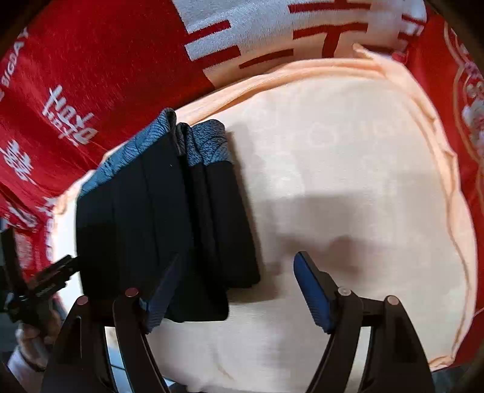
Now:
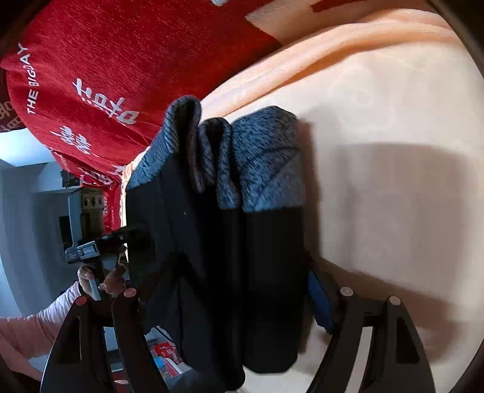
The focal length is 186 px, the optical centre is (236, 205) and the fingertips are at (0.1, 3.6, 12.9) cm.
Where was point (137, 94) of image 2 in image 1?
[106, 112]
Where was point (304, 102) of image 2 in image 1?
[228, 121]
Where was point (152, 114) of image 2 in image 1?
[105, 136]
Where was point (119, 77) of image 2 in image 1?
[99, 93]
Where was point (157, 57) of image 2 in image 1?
[138, 84]
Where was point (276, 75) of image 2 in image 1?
[211, 106]
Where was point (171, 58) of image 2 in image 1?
[146, 87]
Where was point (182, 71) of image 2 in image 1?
[147, 100]
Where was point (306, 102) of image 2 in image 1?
[229, 121]
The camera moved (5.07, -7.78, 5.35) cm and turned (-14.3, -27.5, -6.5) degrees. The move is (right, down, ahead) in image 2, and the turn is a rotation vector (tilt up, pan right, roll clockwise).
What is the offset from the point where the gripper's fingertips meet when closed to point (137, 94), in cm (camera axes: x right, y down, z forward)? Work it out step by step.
In image 1: (106, 112)
Lens distortion: too large to triangulate
Depth by eye: about 18.5 cm
Right of the camera: about -12.9 cm
Down from the camera: about -14.5 cm
Offset = (right, down, depth) - fingertips = (-12.9, -14.5, 18.5) - (0.1, 3.6, 12.9) = (-13.0, -18.1, 5.6) cm
Between the fingers? no
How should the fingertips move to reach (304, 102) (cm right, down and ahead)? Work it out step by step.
In image 1: (228, 121)
Lens distortion: large, but it has little effect on this depth
Corrected for the turn = (228, 121) rotated by (14.3, 27.5, 6.5) degrees = (348, 45)
Disparity in y = 45 - 102 = -57 px
Pixels from centre = 45 - 205 = -160 px
Depth = (focal length * move down - pixels from centre * move ahead) / disparity = (186 * (-7.78) - (-160) * 5.35) / (-57) = (-1447.08 - (-856)) / (-57) = -591.08 / (-57) = 10.4 cm
Right of the camera: about 4.5 cm
Down from the camera: about -6.9 cm
Offset = (right, down, depth) - fingertips = (4.5, -6.9, 10.4) - (0.1, 3.6, 12.9) = (4.4, -10.5, -2.5) cm
Between the fingers? no
